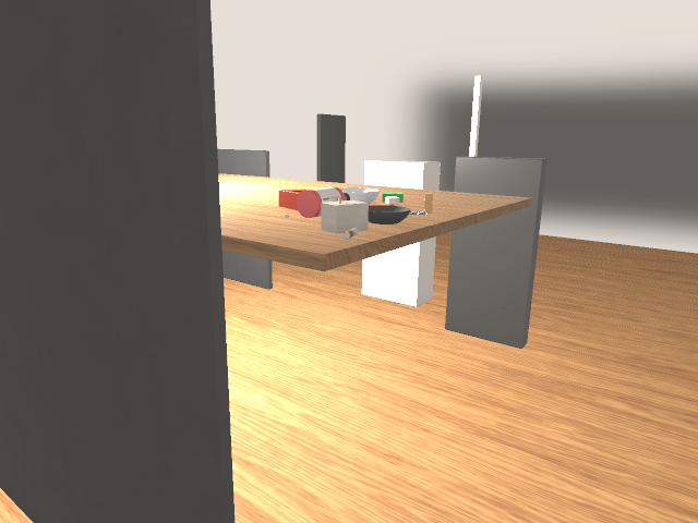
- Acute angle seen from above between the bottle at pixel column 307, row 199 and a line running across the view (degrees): 56 deg
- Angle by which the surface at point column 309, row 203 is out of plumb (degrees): 0 deg
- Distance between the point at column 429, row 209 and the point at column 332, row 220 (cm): 38.8 cm
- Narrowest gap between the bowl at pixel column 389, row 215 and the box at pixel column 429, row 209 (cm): 13.2 cm
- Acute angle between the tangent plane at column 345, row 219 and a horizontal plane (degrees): 90 deg
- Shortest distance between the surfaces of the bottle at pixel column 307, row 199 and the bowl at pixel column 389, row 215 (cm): 8.1 cm
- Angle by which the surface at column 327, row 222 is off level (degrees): 90 deg
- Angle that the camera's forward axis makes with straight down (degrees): 76 deg
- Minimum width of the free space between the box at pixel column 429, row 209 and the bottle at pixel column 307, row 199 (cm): 19.8 cm
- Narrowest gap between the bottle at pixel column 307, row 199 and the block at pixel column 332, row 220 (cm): 12.0 cm
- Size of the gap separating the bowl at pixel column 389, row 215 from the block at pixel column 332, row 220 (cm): 4.1 cm
